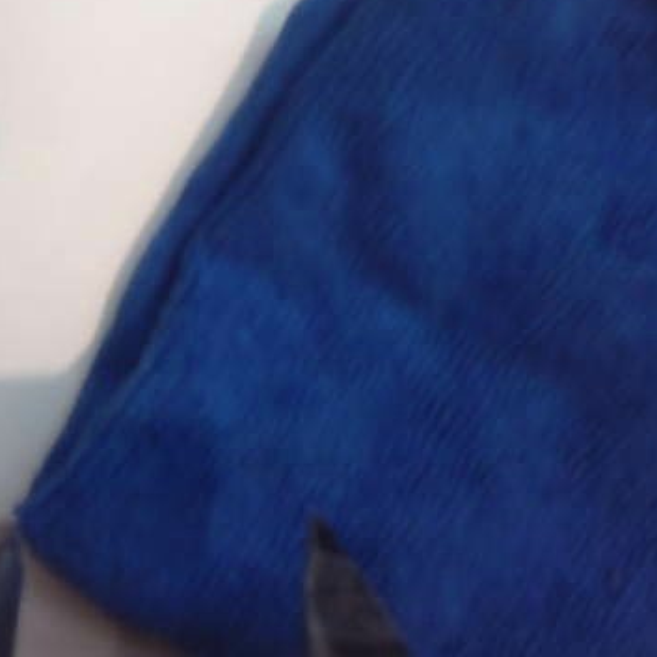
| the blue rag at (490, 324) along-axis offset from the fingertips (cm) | 5.9 |
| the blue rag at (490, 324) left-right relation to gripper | right |
